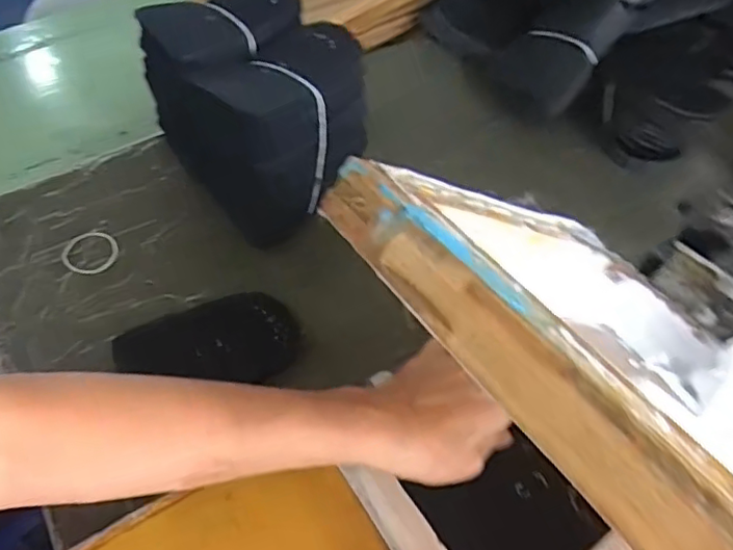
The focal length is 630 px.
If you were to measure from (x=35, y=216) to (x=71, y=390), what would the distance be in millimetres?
351

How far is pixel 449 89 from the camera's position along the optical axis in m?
0.75

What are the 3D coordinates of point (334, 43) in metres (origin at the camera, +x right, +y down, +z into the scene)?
(-0.031, -0.200, 0.545)

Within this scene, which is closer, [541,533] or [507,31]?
[541,533]

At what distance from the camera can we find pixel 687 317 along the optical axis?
1.410ft

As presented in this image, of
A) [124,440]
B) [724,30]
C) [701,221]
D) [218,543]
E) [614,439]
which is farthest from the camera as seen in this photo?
[724,30]

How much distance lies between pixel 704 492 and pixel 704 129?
1.902ft

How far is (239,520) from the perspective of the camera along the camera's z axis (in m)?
0.39

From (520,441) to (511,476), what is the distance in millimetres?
25

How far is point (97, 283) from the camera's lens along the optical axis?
555 mm

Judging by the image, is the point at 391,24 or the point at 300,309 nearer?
the point at 300,309

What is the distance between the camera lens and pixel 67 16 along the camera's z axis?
3.171 ft

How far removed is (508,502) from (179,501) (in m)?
0.21

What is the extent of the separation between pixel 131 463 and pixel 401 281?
181 mm

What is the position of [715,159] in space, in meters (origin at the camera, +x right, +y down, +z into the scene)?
(0.332, -0.114, 0.691)

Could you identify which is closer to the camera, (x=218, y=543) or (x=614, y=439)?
(x=614, y=439)

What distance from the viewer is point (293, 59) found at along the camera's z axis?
55.3 cm

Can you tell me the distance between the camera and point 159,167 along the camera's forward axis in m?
0.66

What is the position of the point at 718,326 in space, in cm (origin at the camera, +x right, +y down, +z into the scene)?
(20.3, 3.0, 42.3)

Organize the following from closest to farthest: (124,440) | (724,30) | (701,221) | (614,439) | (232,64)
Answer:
(614,439), (124,440), (701,221), (232,64), (724,30)

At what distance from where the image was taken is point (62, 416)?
307 millimetres

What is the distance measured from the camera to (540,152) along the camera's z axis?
2.311 ft

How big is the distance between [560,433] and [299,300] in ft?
1.12
